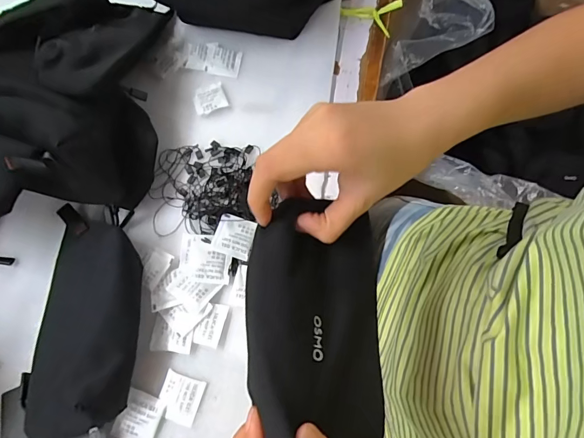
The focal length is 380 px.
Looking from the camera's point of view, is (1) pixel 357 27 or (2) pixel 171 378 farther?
(1) pixel 357 27

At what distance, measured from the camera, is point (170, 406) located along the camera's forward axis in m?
0.354

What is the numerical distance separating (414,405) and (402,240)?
185mm

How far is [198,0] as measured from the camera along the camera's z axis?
1.399ft

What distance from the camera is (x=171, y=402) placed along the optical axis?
35.5 cm

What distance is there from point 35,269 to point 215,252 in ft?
0.653

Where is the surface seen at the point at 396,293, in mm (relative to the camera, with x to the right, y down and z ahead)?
(112, 79, 410)

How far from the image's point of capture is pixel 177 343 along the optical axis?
1.205ft

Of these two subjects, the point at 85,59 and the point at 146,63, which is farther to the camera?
the point at 146,63

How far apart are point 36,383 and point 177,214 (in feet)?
0.654

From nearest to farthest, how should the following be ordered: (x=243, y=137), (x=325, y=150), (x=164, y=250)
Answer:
1. (x=325, y=150)
2. (x=164, y=250)
3. (x=243, y=137)

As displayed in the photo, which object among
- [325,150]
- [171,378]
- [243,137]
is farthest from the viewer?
[243,137]

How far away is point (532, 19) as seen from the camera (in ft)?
2.864

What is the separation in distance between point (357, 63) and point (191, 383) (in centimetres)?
40.4

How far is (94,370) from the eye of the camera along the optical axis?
0.324m

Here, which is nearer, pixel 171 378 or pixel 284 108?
pixel 171 378

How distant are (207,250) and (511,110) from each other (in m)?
0.297

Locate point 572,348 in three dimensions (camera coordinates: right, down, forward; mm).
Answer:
(177, 81, 242)

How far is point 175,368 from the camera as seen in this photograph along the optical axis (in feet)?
1.202

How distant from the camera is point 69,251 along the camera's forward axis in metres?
0.387

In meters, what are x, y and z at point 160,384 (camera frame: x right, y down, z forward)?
(-0.124, 0.156, 0.362)

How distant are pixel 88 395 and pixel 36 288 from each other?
0.155 m

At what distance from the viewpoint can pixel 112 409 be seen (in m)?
0.336
